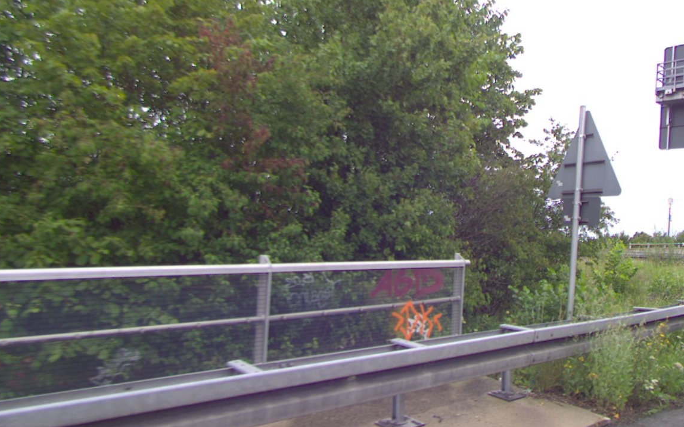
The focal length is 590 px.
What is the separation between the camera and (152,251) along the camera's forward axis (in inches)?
208

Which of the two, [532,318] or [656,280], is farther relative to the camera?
[656,280]

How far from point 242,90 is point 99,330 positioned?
7.79ft

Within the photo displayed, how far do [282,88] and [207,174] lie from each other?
1.01m

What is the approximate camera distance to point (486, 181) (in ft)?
28.7

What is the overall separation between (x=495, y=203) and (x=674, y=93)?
19250mm

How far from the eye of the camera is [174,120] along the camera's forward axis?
5.52m

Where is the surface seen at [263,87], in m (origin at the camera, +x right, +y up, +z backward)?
(-0.65, 1.01, -5.10)

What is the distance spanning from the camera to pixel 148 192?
548 cm

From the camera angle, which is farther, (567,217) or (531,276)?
(531,276)

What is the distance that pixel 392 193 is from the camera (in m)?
7.39

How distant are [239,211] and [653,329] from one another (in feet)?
14.6

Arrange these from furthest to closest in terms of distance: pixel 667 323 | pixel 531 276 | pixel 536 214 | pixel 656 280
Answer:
pixel 656 280 → pixel 536 214 → pixel 531 276 → pixel 667 323

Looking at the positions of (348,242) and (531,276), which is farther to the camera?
(531,276)

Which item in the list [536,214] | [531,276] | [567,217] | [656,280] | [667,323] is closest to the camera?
[667,323]

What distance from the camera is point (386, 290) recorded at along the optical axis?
610 cm

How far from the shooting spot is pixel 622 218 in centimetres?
957

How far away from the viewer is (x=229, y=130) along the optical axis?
6041 mm

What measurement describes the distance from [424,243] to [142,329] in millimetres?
3293

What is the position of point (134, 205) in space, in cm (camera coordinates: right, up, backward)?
(-171, 6, -517)

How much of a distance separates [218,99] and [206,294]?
1.76 m

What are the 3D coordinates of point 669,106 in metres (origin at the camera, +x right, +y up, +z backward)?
(14.00, 4.43, -24.20)

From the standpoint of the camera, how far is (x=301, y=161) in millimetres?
5441
